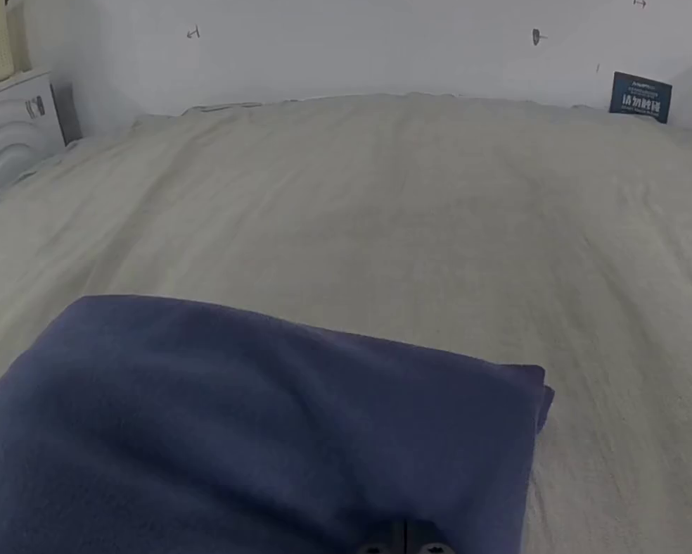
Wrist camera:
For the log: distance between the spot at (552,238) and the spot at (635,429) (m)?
Just about 0.156 m.
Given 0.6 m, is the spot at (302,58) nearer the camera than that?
no
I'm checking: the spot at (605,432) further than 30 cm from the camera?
no
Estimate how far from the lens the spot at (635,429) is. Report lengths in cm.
Roughly 12.8 cm.
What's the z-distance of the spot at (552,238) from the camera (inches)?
The camera is 10.0 in from the spot at (552,238).
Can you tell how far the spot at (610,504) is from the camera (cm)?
10.5 cm or so.
